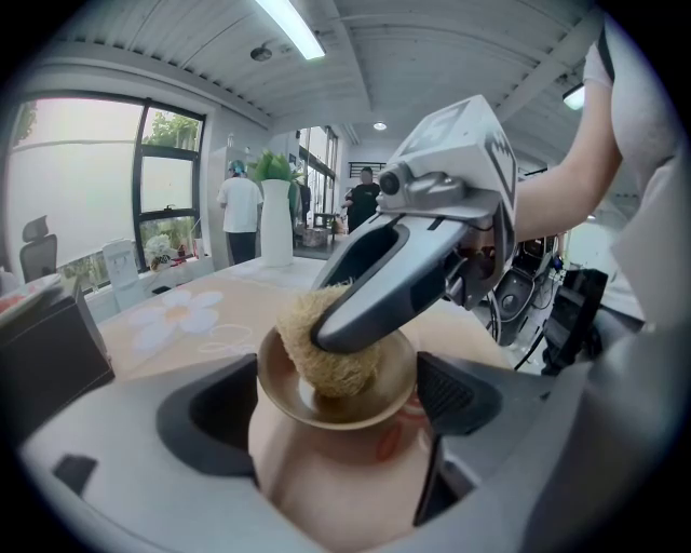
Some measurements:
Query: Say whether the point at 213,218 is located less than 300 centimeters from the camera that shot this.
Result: Yes
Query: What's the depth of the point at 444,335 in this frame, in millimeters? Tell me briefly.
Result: Along the camera's viewing axis, the point at 444,335 is 195 millimeters out.
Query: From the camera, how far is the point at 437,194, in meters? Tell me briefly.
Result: Relative to the camera, the point at 437,194 sits at a depth of 0.096 meters.
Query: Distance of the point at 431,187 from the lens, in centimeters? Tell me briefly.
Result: The camera is separated from the point at 431,187 by 9.7 centimeters.
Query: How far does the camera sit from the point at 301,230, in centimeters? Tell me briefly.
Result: The z-distance from the camera to the point at 301,230 is 355.8 centimeters.
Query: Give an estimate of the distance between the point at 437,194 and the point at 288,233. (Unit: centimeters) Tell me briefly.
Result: From the point at 437,194 to the point at 288,233 it is 40.1 centimeters.
